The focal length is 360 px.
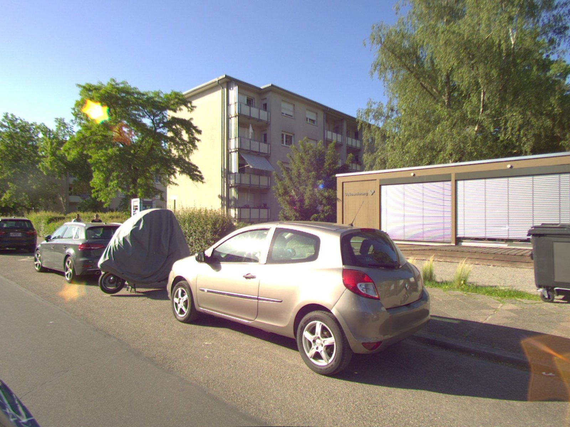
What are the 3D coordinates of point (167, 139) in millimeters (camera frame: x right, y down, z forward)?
(-7976, -4925, 24082)

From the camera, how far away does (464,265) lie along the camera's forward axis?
740 cm

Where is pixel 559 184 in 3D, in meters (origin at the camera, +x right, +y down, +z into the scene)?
(7.71, -0.80, 10.12)

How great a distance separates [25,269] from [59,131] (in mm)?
45053

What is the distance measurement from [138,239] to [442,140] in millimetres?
15361

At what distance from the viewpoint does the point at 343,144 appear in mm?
38220

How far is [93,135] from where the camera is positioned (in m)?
21.3

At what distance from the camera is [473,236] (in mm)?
11576

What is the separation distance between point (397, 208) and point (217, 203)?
18035 millimetres

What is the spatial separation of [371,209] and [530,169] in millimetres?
5299

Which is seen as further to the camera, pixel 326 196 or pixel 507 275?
pixel 326 196

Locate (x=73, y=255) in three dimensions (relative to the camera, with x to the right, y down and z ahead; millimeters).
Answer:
(-4952, 955, 8237)

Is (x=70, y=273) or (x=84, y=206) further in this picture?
(x=84, y=206)

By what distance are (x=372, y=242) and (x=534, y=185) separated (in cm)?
929

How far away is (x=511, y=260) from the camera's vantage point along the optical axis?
9071mm

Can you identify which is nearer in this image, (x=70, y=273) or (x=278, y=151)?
(x=70, y=273)

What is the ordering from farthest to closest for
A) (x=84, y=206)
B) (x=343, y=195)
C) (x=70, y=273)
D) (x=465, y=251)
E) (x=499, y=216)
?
(x=84, y=206) > (x=343, y=195) > (x=499, y=216) > (x=465, y=251) > (x=70, y=273)

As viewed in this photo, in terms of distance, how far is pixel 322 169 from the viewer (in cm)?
1731

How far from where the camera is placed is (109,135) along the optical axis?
26.5m

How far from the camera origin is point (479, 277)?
26.2 ft

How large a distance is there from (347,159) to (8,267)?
14.1m

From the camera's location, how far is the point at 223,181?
1103 inches

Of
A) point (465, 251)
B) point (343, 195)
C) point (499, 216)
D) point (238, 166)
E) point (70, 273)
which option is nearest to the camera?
point (70, 273)
